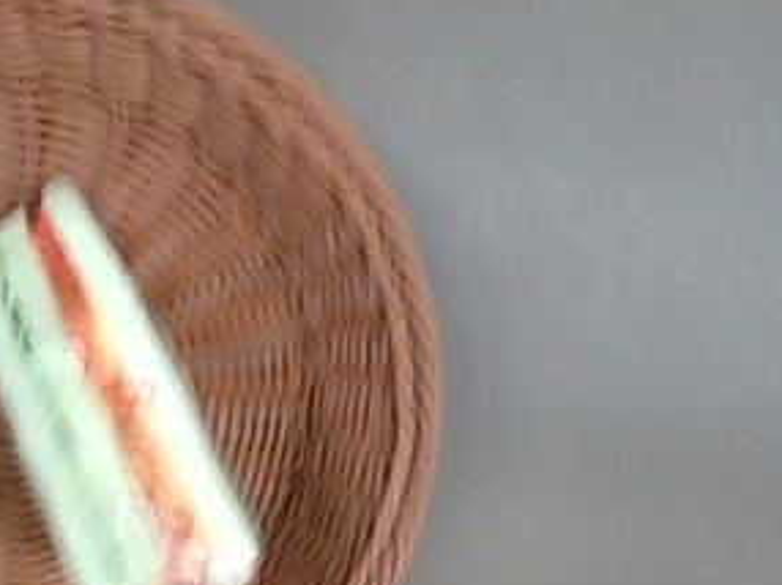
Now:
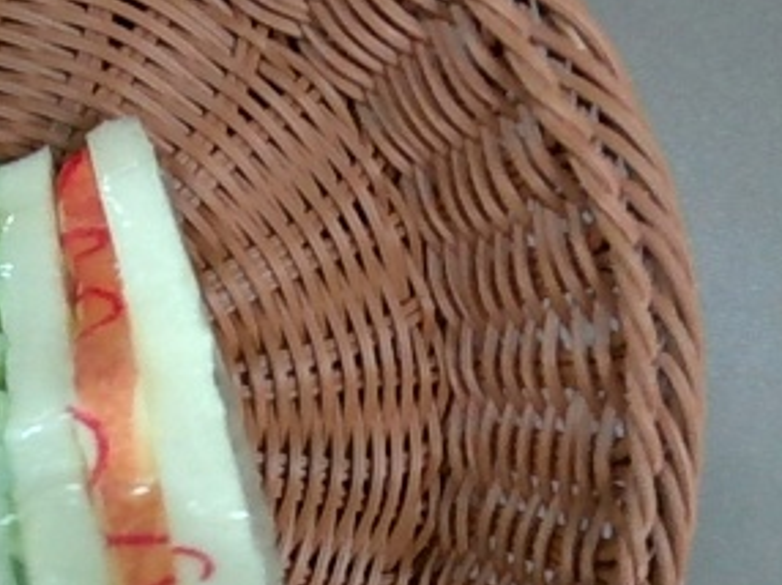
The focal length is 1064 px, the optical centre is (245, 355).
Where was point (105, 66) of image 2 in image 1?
[42, 151]
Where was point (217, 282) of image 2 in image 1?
[141, 255]
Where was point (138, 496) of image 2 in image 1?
[109, 367]
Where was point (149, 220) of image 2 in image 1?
[84, 229]
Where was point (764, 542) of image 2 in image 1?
[537, 328]
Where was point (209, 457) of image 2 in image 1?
[140, 339]
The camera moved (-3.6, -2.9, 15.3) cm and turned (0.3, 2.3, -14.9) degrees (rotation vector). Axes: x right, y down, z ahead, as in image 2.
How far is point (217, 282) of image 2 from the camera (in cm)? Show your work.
Same point in image 1: (141, 255)
Lens distortion: small
Without the rotation = (141, 255) rotated by (-0.3, -2.3, 14.9) degrees = (127, 231)
Disparity in x = 127 - 217 = -90 px
Pixels from centre = 127 - 245 = -118 px
Depth = (focal length * move right - pixels from centre * move ahead) / disparity = (1064 * (-3.6) - (-118) * 15.3) / (-90) = (-3830.4 - (-1805.4)) / (-90) = -2025 / (-90) = 22.5 cm
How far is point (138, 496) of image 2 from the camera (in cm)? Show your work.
Same point in image 1: (109, 367)
Lens distortion: small
Without the rotation = (109, 367) rotated by (-0.3, -2.3, 14.9) degrees = (67, 331)
Disparity in y = 331 - 496 = -165 px
Pixels from centre = 331 - 355 = -24 px
Depth = (focal length * move down - pixels from centre * move ahead) / disparity = (1064 * (-2.9) - (-24) * 15.3) / (-165) = (-3085.6 - (-367.2)) / (-165) = -2718.4 / (-165) = 16.5 cm
